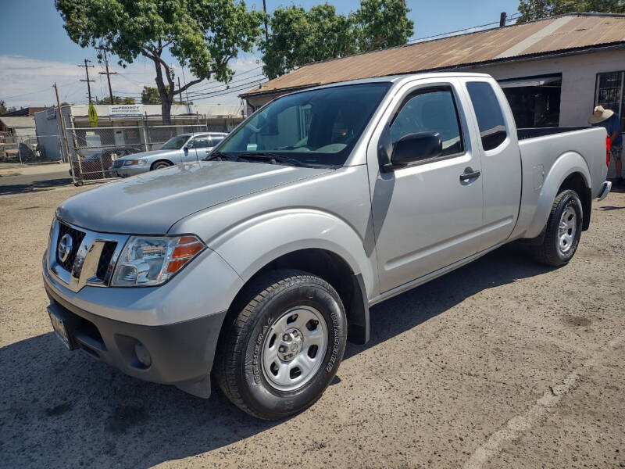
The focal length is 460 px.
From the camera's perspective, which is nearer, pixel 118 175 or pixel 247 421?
pixel 247 421

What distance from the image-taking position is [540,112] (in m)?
14.0

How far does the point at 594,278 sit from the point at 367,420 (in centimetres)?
322

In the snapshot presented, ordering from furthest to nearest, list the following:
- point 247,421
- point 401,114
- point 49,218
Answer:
point 49,218 → point 401,114 → point 247,421

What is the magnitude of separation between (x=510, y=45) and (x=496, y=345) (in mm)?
12418

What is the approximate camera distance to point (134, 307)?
6.81 feet

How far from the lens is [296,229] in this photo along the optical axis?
245cm

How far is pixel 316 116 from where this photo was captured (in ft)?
11.1

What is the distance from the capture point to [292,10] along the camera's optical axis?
1231 inches

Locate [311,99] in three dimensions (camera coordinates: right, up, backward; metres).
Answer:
(-0.01, 1.06, -3.62)

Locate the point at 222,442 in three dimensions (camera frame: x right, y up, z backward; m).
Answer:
(-0.48, -1.11, -2.45)

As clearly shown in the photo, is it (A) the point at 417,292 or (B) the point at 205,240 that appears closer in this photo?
(B) the point at 205,240

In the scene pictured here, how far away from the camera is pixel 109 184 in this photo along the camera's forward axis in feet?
10.3

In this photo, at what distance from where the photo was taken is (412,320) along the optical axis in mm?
3846

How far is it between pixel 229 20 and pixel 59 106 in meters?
8.82

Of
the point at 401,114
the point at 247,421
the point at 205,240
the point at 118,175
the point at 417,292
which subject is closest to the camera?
the point at 205,240

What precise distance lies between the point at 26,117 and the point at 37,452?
72.4 meters

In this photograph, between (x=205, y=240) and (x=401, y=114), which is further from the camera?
(x=401, y=114)

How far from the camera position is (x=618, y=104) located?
1112 cm

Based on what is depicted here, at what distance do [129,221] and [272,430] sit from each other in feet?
4.47

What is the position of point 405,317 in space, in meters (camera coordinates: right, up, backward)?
(0.79, -0.71, -3.90)

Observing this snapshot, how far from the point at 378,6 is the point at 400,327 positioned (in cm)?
3496

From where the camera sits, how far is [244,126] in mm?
4023
